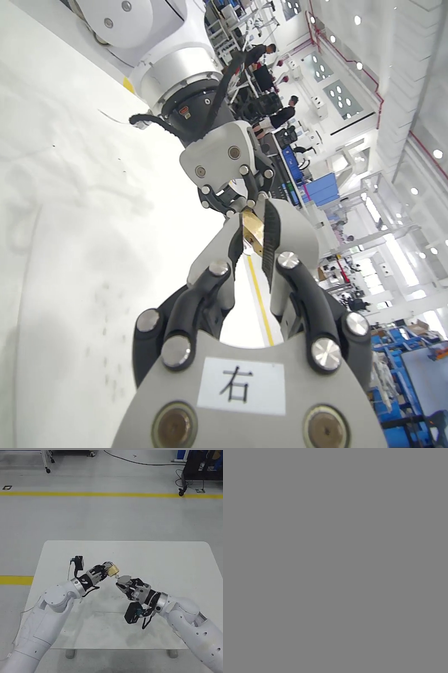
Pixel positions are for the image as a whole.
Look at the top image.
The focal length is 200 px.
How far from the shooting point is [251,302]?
0.524 meters

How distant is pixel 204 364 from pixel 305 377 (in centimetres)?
3.2

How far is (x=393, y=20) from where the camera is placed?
9.684 feet

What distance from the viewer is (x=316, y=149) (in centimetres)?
379.2

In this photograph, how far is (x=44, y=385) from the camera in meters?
0.178

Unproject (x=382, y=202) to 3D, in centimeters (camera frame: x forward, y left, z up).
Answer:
(311.6, -270.7, 35.1)

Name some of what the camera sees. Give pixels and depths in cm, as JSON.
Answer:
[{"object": "key", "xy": [253, 227], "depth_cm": 18.5}]

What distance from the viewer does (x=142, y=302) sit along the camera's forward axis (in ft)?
0.943

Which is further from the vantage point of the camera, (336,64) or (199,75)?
(336,64)

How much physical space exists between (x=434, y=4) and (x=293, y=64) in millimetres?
4479

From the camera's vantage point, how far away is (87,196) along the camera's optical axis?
28.3 centimetres

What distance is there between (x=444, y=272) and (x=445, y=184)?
2.461 metres

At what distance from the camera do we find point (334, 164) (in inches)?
244.62

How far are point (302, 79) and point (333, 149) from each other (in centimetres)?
257.5

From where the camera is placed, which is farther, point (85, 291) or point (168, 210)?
point (168, 210)

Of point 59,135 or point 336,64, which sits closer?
point 59,135

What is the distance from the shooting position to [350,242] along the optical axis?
291.2cm

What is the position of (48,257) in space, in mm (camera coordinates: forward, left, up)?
(222, 183, -34)
